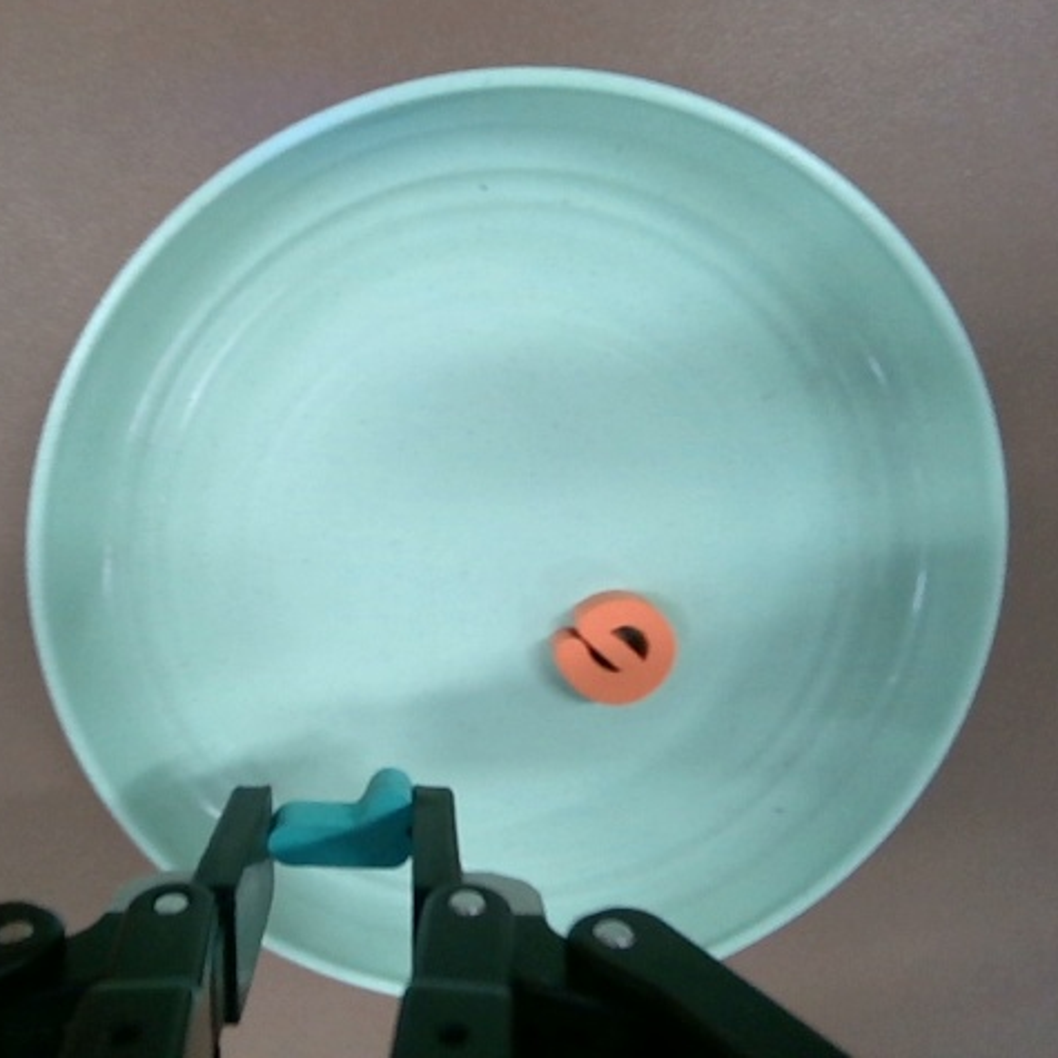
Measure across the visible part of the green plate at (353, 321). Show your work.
Actual size: about 19.3 cm
Edge pixels: (46, 416), (1003, 570)
Apparent size = sqrt((1003 - 46)^2 + (570 - 416)^2) = 969 px
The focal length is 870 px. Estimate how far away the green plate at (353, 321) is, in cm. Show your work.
Depth = focal length * actual size / apparent size = 870 * 19.3 / 969 = 17.3 cm
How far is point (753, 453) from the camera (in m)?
0.19
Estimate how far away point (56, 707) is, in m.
0.18
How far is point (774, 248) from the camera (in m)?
0.17
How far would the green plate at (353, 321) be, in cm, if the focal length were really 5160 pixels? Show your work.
Depth = focal length * actual size / apparent size = 5160 * 19.3 / 969 = 102.8 cm
